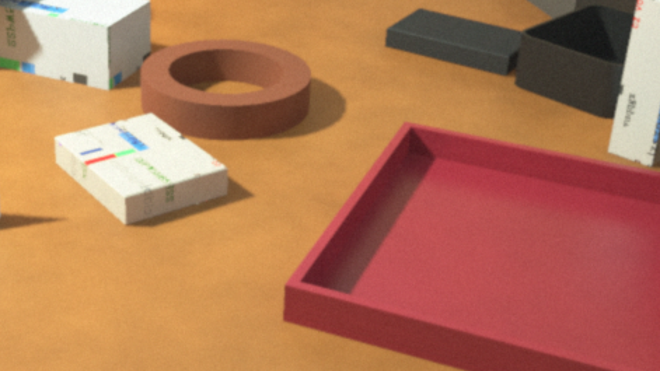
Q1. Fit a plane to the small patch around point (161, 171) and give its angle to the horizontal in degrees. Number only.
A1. 0

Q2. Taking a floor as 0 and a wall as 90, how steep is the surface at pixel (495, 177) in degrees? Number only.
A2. 2

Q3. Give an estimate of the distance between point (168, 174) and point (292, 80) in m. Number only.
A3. 0.143

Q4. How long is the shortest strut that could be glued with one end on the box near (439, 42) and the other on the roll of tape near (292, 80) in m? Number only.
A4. 0.106

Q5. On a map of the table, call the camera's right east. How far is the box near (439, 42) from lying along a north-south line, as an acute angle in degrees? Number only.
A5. 63

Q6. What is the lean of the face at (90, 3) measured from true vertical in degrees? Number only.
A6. 90

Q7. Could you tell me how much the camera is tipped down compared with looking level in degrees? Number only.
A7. 28

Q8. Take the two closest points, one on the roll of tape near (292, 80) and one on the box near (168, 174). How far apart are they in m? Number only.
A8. 0.016

